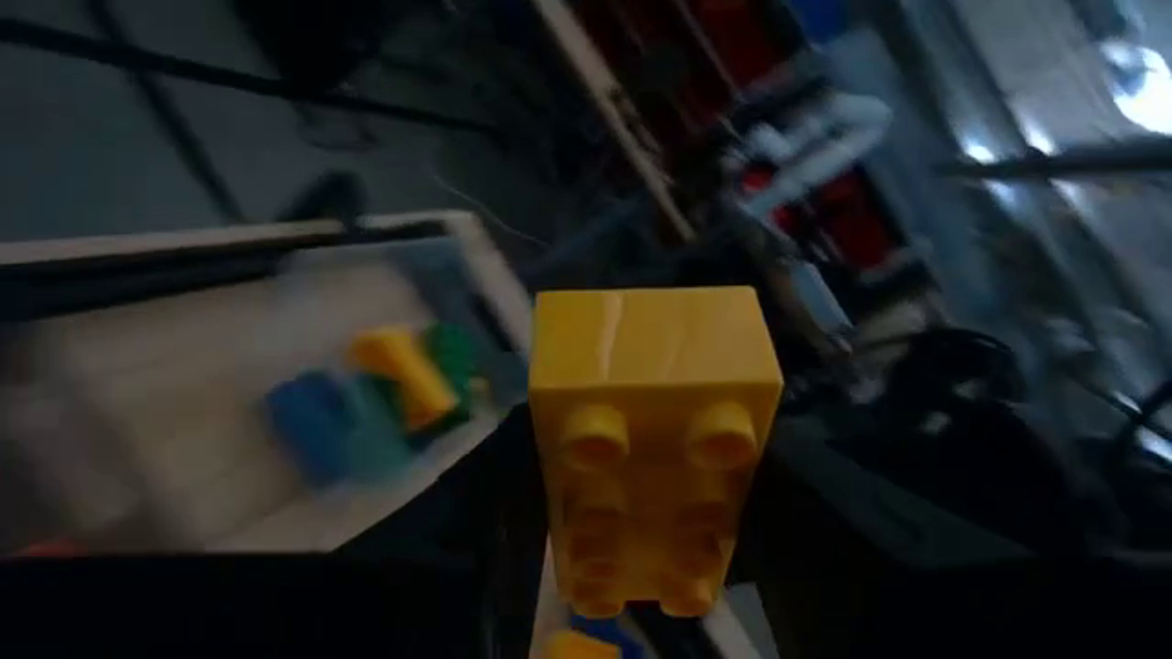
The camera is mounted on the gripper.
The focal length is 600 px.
- camera-to-yellow brick located at x=652, y=368 distance: 0.076 meters.
- width of the yellow brick located at x=652, y=368: 0.030 meters.
